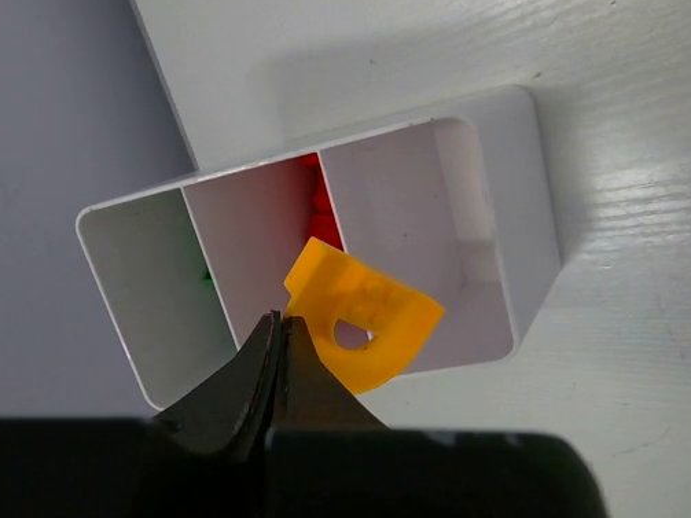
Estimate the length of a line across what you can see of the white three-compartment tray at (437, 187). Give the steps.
Real size ≈ 19.5 cm
Edge pixels: (111, 315), (551, 213)
Apparent size = √((551 - 111)² + (315 - 213)²) = 452 px
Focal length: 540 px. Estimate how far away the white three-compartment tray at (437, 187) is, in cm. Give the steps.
Depth = focal length · real size / apparent size = 540 · 19.5 / 452 = 23.3 cm
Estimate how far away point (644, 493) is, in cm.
26.2
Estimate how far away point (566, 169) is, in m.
0.227
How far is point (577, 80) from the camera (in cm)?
21.2
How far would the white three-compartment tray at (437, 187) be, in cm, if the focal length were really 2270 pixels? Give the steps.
Depth = focal length · real size / apparent size = 2270 · 19.5 / 452 = 97.9 cm
